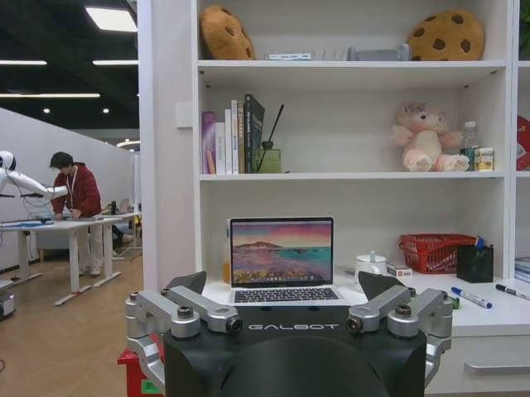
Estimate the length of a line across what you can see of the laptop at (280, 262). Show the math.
Actual size ≈ 29.5 cm
Opposite edges: (231, 263), (332, 261)
Apparent size = √((332 - 231)² + (263 - 261)²) = 101 px
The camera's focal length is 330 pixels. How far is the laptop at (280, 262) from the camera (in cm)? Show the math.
Depth = focal length · actual size / apparent size = 330 · 29.5 / 101 = 96.4 cm
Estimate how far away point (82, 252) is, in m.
4.119
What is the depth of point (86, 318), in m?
2.711
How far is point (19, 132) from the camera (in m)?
4.384
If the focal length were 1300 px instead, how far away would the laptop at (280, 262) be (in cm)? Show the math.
Depth = focal length · actual size / apparent size = 1300 · 29.5 / 101 = 379.7 cm
